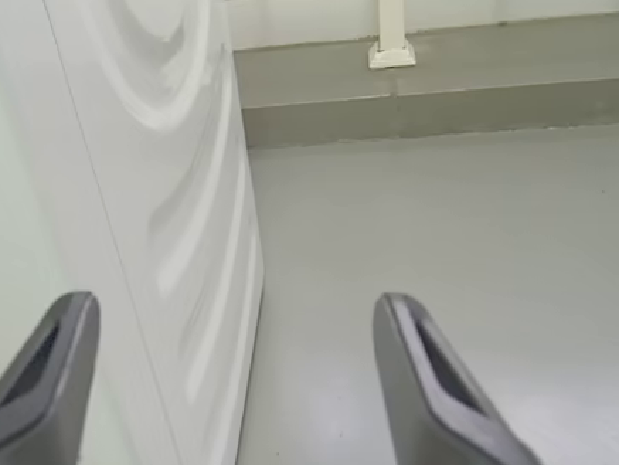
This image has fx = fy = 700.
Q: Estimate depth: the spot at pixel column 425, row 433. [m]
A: Around 0.086 m
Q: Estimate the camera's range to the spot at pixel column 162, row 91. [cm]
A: Around 45.4 cm
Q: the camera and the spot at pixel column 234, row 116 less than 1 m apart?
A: Yes
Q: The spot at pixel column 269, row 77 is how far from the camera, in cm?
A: Around 128.8 cm
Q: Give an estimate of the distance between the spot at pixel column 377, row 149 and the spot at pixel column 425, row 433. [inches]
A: Around 42.6 in
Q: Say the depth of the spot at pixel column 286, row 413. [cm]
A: Around 70.5 cm
